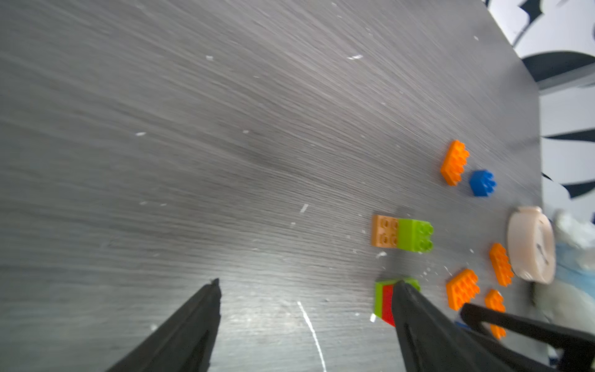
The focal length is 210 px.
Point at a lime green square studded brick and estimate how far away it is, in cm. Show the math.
Location: (416, 231)
Edge pixels: (398, 235), (430, 236)
Size in pixels = sqrt((430 - 398)^2 + (236 - 235)^2) = 32 px
Actual size: about 3.5 cm
Distance from the camera = focal length * actual size / size in pixels = 210 * 3.5 / 32 = 23.0 cm
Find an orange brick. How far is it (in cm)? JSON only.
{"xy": [461, 287], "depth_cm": 29.3}
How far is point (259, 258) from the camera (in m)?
0.167
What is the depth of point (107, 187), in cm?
12.6
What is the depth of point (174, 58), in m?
0.149
